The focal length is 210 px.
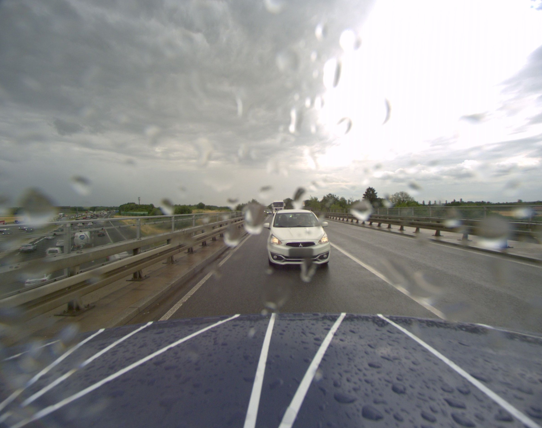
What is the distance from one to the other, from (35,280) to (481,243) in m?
12.3

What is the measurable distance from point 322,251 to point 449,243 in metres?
6.31

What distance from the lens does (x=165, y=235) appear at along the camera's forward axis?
7370mm

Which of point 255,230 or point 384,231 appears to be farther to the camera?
point 255,230

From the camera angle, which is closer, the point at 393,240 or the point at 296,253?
the point at 296,253

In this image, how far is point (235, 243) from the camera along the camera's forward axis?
401 inches

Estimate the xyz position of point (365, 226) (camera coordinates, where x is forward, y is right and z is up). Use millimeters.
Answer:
(15851, 7379, -963)

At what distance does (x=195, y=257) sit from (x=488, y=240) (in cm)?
968

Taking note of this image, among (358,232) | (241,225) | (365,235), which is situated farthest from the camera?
(241,225)

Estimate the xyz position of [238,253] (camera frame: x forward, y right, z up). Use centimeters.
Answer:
(798, -125, -150)

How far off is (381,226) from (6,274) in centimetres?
1724

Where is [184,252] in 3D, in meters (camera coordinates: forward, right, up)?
(5.90, -2.44, -1.09)

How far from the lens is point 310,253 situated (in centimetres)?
518

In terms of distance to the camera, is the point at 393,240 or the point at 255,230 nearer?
the point at 393,240

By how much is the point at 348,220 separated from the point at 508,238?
1499cm

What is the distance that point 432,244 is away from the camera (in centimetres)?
814

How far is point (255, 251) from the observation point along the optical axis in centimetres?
816

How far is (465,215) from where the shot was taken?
38495 millimetres

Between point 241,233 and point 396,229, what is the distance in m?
10.2

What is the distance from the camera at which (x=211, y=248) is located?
8.52 meters

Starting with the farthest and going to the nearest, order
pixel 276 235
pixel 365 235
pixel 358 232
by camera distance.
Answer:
1. pixel 358 232
2. pixel 365 235
3. pixel 276 235

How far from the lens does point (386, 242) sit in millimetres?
9217

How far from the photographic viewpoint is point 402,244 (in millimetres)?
8583
